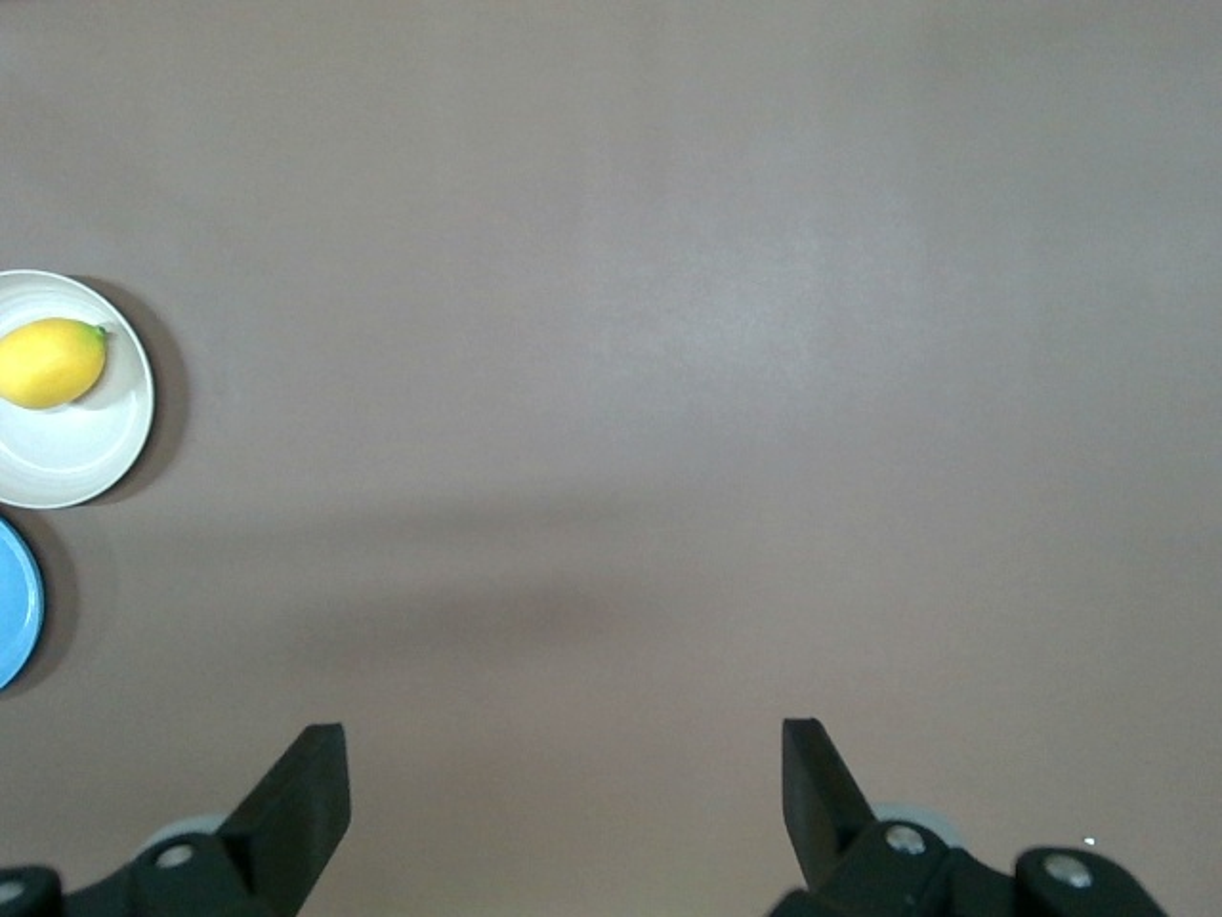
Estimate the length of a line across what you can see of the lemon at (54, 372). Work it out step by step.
Actual size ≈ 6.9 cm
Opposite edges: (54, 319), (54, 405)
Apparent size = 405 - 319 = 86 px
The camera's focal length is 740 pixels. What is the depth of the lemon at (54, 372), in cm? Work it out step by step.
Distance = focal length * actual size / apparent size = 740 * 6.9 / 86 = 59.4 cm
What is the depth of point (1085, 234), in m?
0.601
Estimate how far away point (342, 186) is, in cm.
61.2
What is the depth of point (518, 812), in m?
0.662
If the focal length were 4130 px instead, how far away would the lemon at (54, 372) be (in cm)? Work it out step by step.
Distance = focal length * actual size / apparent size = 4130 * 6.9 / 86 = 331.4 cm
